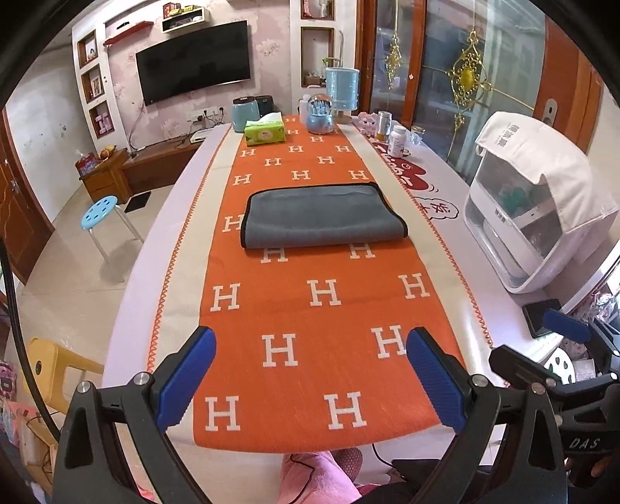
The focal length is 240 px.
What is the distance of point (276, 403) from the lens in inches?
9.88

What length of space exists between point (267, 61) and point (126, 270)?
2113 mm

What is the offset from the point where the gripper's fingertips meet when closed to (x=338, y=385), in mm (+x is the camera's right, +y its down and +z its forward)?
(38, 118, 136)

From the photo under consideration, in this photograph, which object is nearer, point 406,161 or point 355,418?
point 355,418

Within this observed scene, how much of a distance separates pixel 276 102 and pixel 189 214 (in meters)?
2.009

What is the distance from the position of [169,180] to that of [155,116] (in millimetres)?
765

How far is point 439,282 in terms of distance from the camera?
366mm

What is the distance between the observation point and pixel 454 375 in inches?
2.73

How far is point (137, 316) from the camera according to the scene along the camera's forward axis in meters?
0.318

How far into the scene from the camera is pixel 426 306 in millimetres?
337

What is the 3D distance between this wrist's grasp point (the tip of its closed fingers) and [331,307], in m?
0.214

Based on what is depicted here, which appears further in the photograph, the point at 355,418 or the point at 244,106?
the point at 244,106

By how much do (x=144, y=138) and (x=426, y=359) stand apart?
2892mm

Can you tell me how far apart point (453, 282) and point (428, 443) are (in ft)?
2.587

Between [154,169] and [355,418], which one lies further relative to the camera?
[154,169]

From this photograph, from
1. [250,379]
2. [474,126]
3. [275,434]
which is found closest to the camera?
[275,434]

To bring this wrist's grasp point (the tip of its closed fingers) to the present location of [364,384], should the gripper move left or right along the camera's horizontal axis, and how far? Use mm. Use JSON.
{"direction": "right", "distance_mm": 70}

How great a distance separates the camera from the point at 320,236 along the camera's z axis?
40.6 centimetres

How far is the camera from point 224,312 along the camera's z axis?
333mm

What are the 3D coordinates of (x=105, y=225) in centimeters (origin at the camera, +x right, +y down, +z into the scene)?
(-199.5, -36.1, 168.4)

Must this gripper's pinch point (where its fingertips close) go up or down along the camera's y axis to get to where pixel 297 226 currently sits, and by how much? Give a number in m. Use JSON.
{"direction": "up", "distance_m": 0.099}

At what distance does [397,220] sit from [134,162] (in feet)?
7.938

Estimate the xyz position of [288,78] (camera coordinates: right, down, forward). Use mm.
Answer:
(-190, -1708, 1720)

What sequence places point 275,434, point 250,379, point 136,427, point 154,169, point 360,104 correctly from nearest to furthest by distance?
point 136,427
point 275,434
point 250,379
point 360,104
point 154,169

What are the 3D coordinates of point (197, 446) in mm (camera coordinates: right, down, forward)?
(-140, 232, 210)

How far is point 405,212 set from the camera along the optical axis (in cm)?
48.7

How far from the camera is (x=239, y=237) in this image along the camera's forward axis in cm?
43.3
